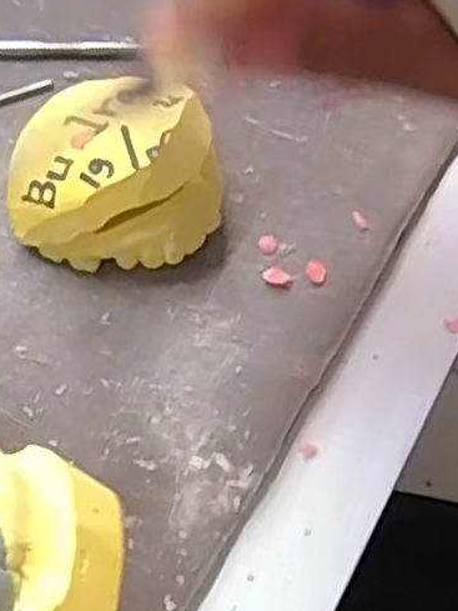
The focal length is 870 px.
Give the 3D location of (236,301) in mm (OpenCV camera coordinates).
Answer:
(2, -1, 261)

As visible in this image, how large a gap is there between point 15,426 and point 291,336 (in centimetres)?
8.3

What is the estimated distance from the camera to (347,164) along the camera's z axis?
29.0 centimetres

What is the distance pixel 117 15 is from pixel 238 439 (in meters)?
0.17

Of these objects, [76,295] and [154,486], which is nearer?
[154,486]

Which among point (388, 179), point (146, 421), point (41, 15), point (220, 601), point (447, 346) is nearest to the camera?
point (220, 601)

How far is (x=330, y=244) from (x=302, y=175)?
0.03 m

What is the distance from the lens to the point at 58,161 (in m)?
0.25

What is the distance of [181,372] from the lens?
247 millimetres

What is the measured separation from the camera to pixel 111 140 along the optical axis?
0.25 meters

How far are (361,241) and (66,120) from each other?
0.311 feet

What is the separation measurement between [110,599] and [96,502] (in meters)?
0.02

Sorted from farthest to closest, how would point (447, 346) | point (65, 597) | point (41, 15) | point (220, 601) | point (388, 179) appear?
1. point (41, 15)
2. point (388, 179)
3. point (447, 346)
4. point (220, 601)
5. point (65, 597)

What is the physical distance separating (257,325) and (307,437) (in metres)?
0.04

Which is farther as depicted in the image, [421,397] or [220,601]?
[421,397]

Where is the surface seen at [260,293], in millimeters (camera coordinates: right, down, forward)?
(9, -3, 263)

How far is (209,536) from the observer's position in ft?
0.72

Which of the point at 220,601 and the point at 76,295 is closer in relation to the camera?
the point at 220,601

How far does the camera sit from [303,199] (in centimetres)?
28.5

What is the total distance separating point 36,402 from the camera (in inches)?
9.35

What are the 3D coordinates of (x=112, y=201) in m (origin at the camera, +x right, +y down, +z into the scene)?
(-0.032, -0.028, 0.244)

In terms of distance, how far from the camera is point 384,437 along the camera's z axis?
0.801 ft

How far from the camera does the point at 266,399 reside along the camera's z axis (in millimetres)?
244
